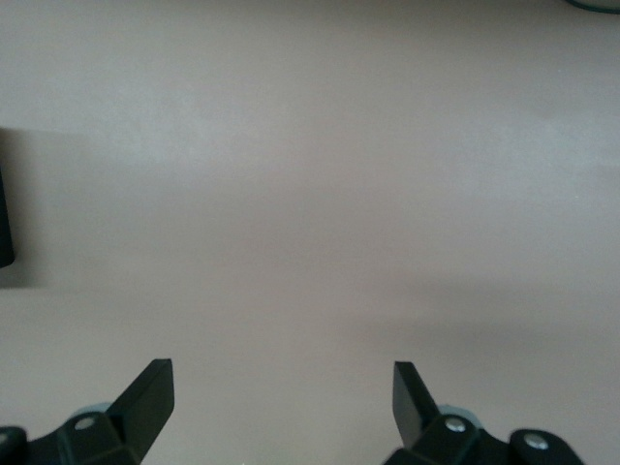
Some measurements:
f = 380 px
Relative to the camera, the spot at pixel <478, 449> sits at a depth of 9.8 cm.
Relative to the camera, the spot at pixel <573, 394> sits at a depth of 61.1 cm.
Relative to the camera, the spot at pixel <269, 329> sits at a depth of 60.8 cm.
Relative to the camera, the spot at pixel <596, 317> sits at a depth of 59.5 cm.
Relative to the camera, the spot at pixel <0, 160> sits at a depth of 58.4 cm.
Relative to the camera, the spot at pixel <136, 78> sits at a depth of 56.5 cm.
